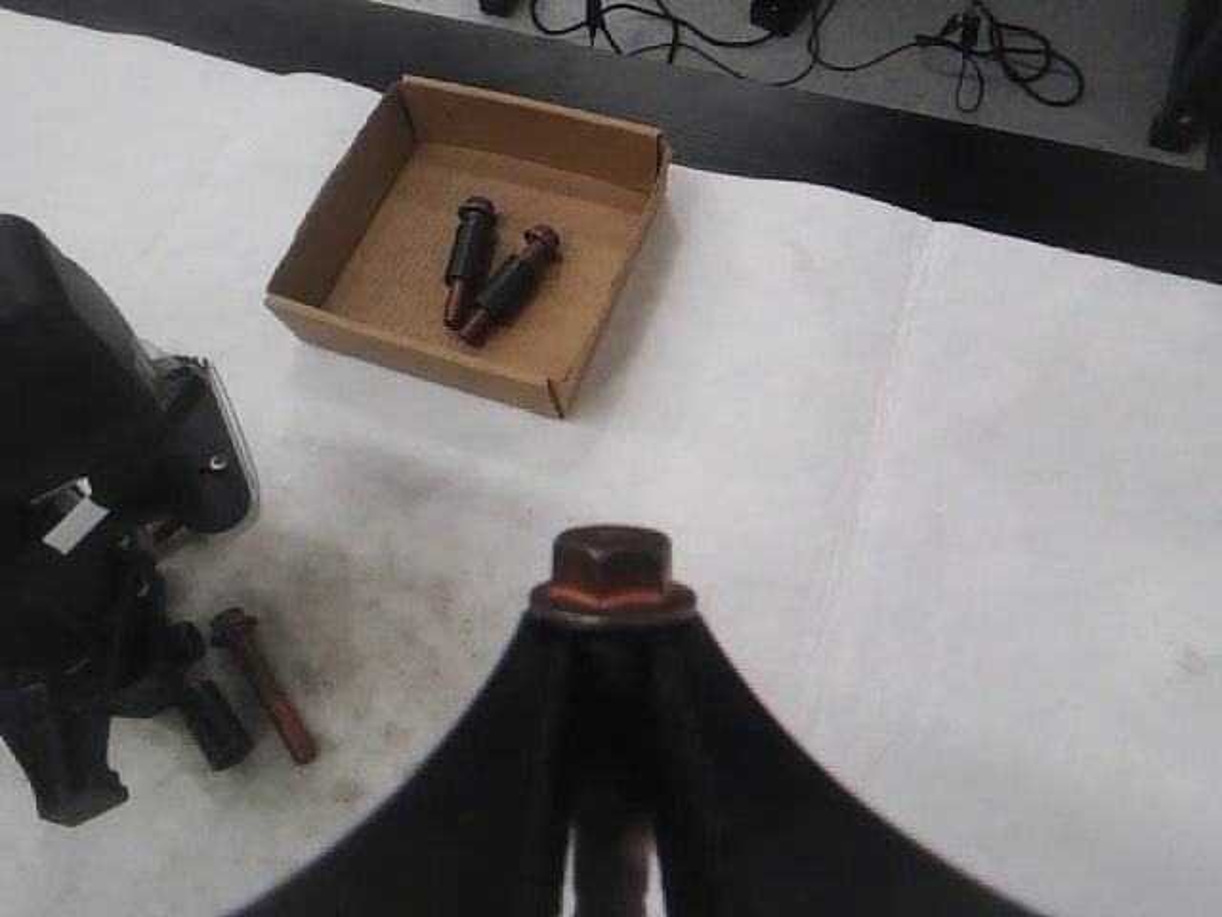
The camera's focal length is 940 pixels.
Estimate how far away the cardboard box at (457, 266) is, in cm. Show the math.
Actual size ~ 15.8 cm
Opposite edges: (424, 377), (509, 96)
Size in the image = sqrt((509 - 424)**2 + (377 - 96)**2) = 294 px
Distance = focal length * actual size / size in the image = 940 * 15.8 / 294 = 50.5 cm
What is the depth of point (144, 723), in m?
0.408
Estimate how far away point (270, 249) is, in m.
0.517
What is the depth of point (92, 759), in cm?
30.9
